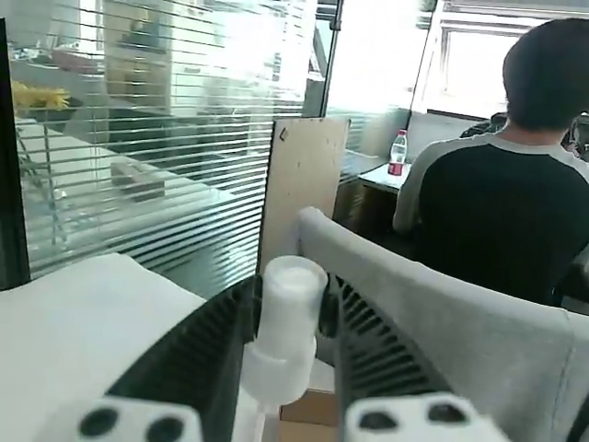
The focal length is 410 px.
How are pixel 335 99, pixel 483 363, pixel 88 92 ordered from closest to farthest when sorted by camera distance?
1. pixel 483 363
2. pixel 88 92
3. pixel 335 99

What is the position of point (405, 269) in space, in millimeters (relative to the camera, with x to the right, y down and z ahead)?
(134, 64, 549)

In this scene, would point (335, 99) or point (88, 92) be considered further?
point (335, 99)

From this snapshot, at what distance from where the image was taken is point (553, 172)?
0.809 meters

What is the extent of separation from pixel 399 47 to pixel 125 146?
58.36 inches

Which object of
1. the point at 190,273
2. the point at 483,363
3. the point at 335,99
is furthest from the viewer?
the point at 335,99

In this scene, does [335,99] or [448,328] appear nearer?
[448,328]

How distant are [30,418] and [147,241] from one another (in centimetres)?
63.5

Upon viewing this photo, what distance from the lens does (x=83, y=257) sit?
3.113 ft

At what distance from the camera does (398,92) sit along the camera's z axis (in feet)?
6.932

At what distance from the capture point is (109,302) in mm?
703

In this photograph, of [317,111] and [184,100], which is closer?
[184,100]

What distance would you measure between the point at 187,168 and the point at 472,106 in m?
1.608

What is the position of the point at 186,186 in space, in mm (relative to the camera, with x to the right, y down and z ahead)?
(-323, -96, 1142)

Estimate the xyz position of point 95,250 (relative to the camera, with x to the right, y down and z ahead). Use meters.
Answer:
(-0.488, 0.069, 0.975)

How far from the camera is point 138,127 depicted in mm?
970

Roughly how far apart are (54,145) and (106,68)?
0.191 m

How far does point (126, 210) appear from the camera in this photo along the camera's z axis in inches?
39.80

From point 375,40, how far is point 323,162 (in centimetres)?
64.8

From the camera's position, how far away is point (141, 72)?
0.932 metres

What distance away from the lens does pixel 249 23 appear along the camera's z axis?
1.156 metres

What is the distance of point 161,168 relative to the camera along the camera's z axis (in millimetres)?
1058

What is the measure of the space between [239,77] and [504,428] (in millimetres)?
1040
